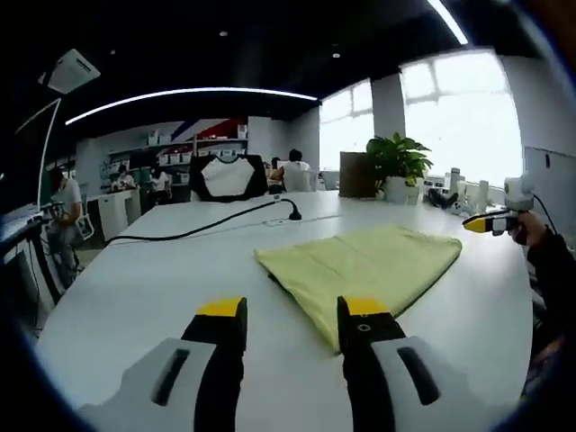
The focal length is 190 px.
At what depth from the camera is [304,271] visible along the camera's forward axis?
0.829 feet

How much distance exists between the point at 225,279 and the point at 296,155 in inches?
116.31

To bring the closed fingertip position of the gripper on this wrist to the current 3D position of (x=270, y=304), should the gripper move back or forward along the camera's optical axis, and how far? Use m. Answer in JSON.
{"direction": "forward", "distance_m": 0.066}

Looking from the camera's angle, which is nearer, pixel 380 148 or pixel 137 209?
pixel 380 148

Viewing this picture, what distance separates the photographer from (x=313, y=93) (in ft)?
12.273

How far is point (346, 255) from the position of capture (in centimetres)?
30.4

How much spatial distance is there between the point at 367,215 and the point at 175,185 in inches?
192.03

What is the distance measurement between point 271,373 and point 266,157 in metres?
5.307

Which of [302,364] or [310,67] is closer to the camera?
[302,364]

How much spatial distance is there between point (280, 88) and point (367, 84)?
6.253 feet

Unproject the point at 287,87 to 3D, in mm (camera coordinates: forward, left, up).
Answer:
(3483, 147, 2759)

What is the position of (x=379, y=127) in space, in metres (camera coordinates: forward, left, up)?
(2.637, -1.389, 1.411)

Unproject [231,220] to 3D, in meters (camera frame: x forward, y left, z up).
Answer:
(0.532, 0.182, -0.021)

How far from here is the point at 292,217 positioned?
0.541 m

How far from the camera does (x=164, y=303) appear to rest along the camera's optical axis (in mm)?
165

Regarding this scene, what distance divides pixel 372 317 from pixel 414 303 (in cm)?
14.5

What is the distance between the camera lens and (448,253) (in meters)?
0.271

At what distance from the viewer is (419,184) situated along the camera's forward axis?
88.5 cm

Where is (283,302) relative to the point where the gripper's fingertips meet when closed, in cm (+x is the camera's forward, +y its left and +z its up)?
(7.1, 1.0, -4.9)

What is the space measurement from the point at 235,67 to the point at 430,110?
10.643 feet

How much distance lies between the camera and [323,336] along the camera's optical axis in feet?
0.471

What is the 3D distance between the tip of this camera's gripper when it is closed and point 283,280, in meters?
0.103

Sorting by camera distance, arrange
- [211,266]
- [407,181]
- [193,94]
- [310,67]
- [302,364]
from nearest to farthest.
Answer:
1. [302,364]
2. [211,266]
3. [407,181]
4. [310,67]
5. [193,94]

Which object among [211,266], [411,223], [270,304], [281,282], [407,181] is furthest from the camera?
[407,181]

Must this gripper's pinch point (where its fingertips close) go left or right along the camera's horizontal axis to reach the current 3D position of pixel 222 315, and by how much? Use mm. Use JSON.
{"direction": "left", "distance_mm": 34}

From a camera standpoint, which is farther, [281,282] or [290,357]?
[281,282]

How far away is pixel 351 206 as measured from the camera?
75.6 centimetres
